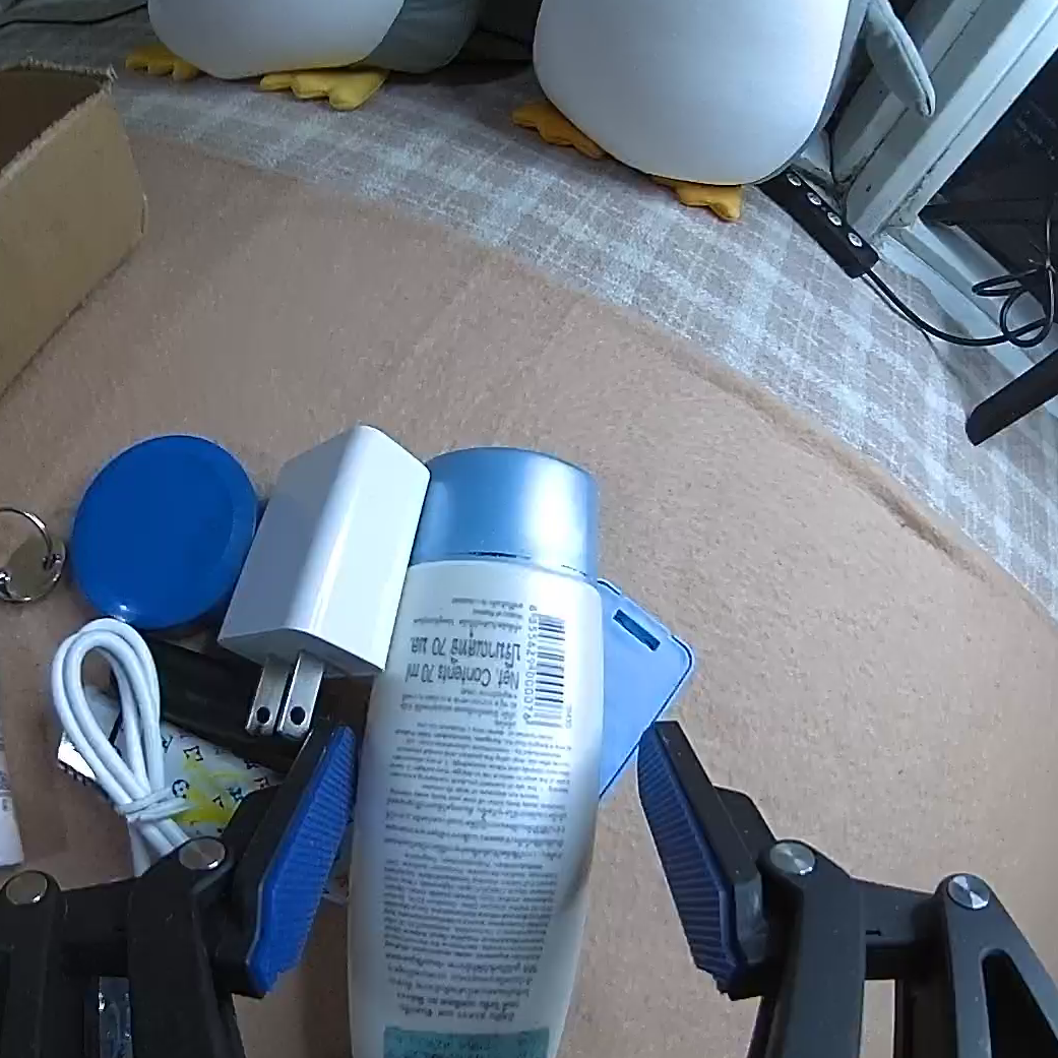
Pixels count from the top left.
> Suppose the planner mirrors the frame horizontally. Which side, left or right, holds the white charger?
Right.
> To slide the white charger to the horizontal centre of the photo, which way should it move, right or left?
Right.
